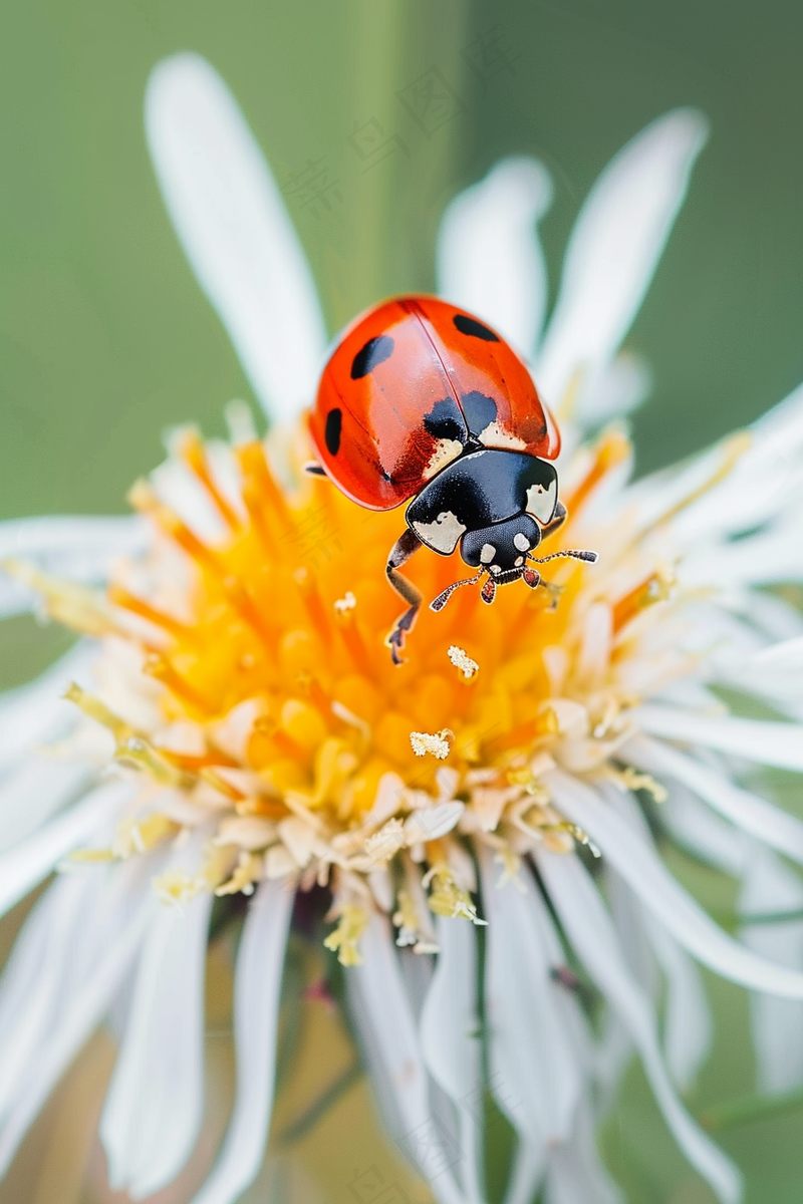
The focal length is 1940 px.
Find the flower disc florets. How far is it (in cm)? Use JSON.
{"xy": [333, 705], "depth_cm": 4.1}
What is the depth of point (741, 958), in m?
0.04
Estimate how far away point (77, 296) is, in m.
0.06
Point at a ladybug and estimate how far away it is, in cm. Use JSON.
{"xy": [441, 444], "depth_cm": 4.1}
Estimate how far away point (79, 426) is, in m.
0.06
